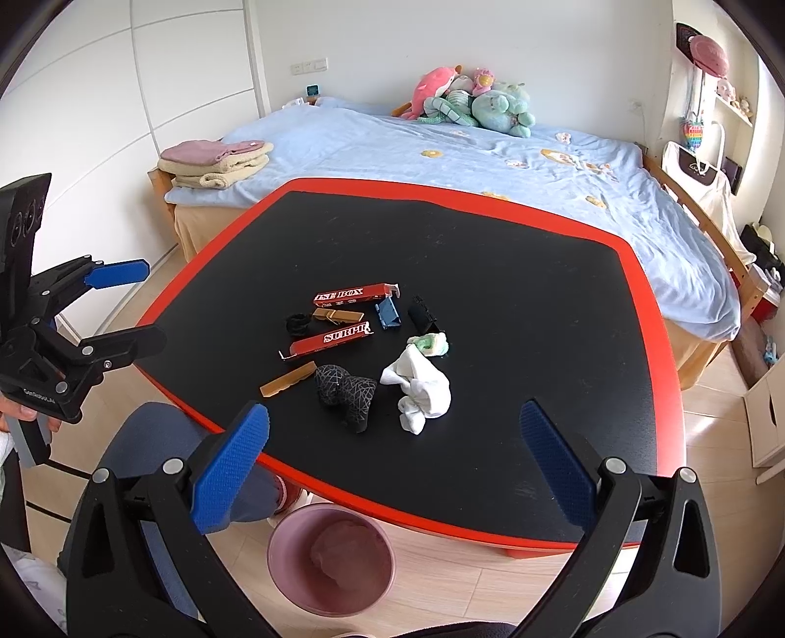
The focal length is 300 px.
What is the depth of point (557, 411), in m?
0.241
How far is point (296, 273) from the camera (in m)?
0.381
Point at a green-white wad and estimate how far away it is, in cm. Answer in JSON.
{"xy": [431, 343], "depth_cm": 28.0}
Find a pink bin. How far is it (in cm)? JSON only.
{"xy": [331, 560], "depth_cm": 47.4}
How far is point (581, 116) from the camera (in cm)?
102.8
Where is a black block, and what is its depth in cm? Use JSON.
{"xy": [423, 312], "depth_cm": 30.4}
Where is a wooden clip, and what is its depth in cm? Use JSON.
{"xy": [339, 315], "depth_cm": 31.5}
